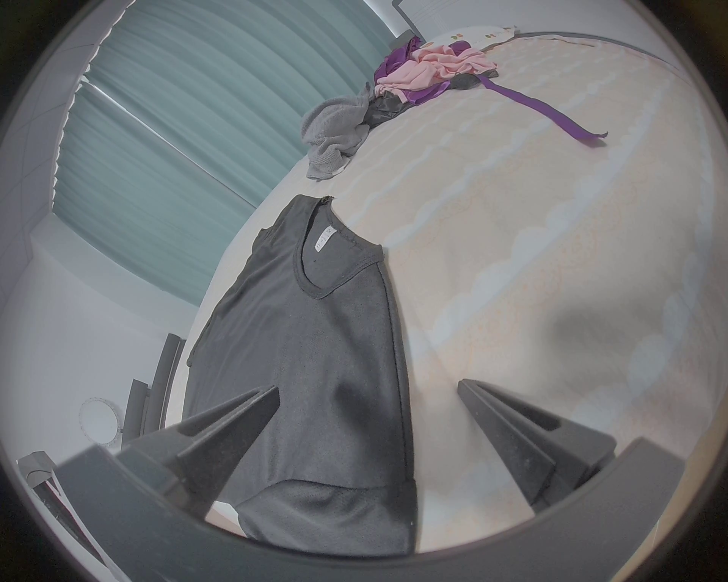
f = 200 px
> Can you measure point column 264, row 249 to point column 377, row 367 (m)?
roughly 0.296 meters
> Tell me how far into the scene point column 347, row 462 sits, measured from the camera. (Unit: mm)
The depth is 81 millimeters.
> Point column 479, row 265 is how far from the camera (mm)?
The depth is 97 millimeters.
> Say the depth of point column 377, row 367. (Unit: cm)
It's 10.4 centimeters away.
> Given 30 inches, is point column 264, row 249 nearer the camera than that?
Yep.
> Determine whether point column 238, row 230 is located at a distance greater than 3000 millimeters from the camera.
Nope.
